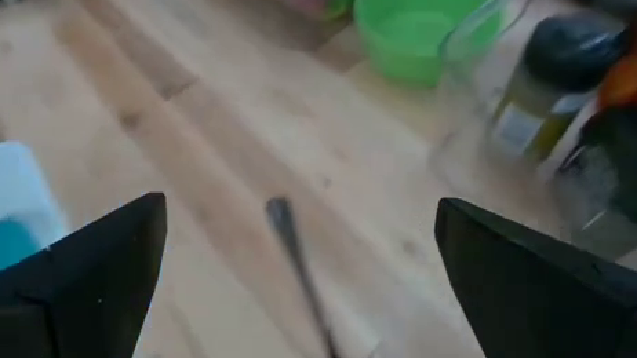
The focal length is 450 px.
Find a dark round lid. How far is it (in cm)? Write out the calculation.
Position in the image: (572, 47)
Endpoints: (555, 87), (591, 16)
Size in pixels = √((591 − 555)² + (87 − 16)²) = 80 px
Actual size ≈ 4.7 cm
Distance = focal length × actual size ÷ size in pixels = 450 × 4.7 ÷ 80 = 26.4 cm
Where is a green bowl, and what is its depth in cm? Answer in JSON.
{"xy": [417, 0], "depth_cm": 42.5}
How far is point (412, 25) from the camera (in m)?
0.426
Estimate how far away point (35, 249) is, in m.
0.317
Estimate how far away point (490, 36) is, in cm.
35.0
